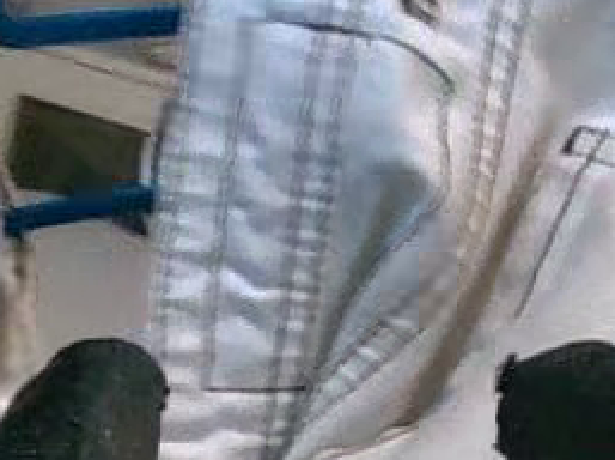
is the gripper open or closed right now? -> It's open, with the two fingertips spread well apart.
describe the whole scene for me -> A wrinkled, pale blue-white garment with visible seams and stitching fills most of the view. On the left there are two blue bars and a dark olive patch against a beige background. Two black gripper fingertips show at the bottom left and bottom right.
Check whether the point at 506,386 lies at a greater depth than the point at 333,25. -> Nope
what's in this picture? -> A close-up of a pale, stitched garment that looks like light denim, with blue bars to the left and two dark gripper tips at the bottom.
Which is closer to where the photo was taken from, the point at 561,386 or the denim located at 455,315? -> point at 561,386
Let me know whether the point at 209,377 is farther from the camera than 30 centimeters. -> Nope
